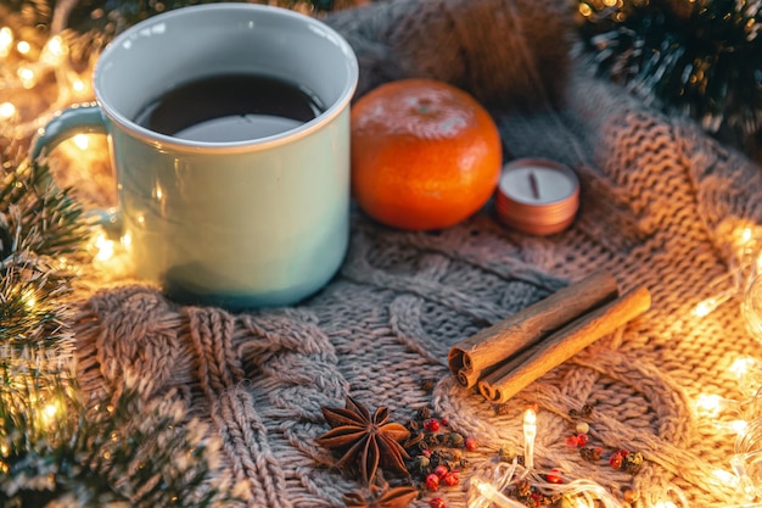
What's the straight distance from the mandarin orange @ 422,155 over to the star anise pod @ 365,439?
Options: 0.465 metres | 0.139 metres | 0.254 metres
0.139 metres
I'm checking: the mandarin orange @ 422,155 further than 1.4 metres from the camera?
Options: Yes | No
No
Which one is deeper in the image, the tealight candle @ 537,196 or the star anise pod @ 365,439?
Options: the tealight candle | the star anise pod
the tealight candle
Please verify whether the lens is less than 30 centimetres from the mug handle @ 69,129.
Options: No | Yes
No
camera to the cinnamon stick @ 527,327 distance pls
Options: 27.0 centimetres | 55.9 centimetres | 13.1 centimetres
55.9 centimetres
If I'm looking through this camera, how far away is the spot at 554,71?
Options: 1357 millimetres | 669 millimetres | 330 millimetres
669 millimetres
